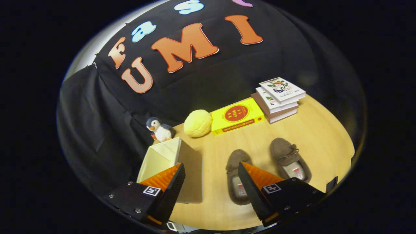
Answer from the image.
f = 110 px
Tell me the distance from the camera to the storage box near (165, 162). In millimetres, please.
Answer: 450
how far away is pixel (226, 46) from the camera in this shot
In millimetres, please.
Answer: 467
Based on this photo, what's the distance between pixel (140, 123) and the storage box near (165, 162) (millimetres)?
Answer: 693
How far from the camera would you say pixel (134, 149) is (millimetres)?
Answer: 861
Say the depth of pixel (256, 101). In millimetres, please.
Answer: 519
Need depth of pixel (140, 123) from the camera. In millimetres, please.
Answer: 898
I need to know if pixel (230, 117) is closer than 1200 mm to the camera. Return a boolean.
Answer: True
